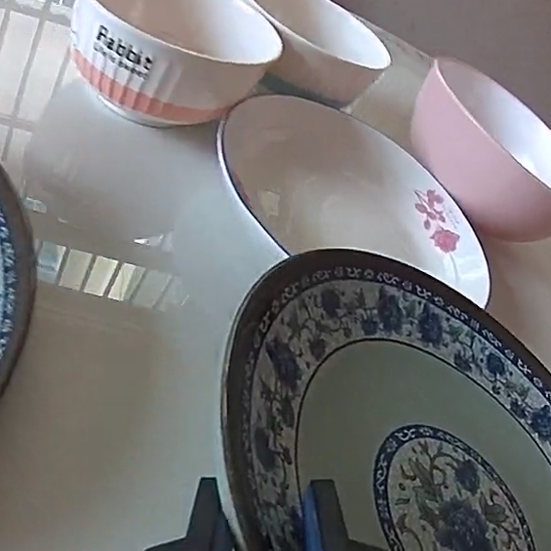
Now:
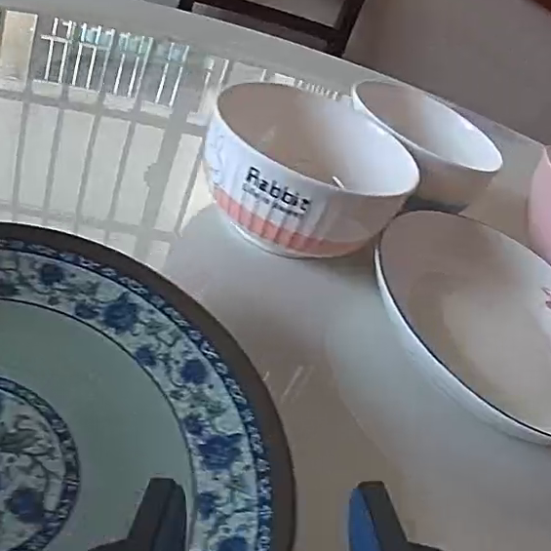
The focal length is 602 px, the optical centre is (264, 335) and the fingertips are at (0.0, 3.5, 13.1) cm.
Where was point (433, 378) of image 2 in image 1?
[255, 248]
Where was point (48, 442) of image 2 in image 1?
out of view
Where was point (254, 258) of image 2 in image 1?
[114, 131]
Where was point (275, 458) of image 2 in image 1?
[17, 320]
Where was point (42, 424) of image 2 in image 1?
out of view
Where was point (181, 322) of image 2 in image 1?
out of view
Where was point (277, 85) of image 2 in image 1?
out of view
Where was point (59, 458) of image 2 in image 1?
out of view
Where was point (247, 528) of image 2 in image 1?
out of view
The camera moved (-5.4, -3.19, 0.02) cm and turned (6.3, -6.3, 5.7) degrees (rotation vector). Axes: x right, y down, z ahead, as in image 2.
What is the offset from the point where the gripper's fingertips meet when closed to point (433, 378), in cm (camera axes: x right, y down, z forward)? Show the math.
Match in image 1: (255, 248)
Lens distortion: small
With the camera's turn undone = (255, 248) rotated by (-6.3, 6.3, -5.7) degrees = (316, 313)
Parallax in x = 316 - 433 = -117 px
Pixels from centre = 316 - 264 = 52 px
Depth = (focal length × move right - pixels from centre × move ahead) / parallax = (602 × (-5.4) - 52 × 0.02) / (-117) = (-3250.8 - 1.04) / (-117) = -3251.84 / (-117) = 27.8 cm
Right of the camera ≈ 8.1 cm
Down from the camera ≈ 2.1 cm
From the fingertips = (right, down, depth) - fingertips = (8.1, 2.1, 27.8) - (0.0, 3.5, 13.1) = (8.1, -1.4, 14.7) cm
Between the fingers? no
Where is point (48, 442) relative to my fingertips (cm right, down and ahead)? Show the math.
Match in image 1: out of view, so can't triangulate
Depth ≈ 18.2 cm
Right of the camera ≈ -6.9 cm
Down from the camera ≈ 3.4 cm
From the fingertips = (right, down, depth) - fingertips = (-6.9, 3.4, 18.2) - (0.0, 3.5, 13.1) = (-6.9, -0.1, 5.1) cm
Between the fingers? no
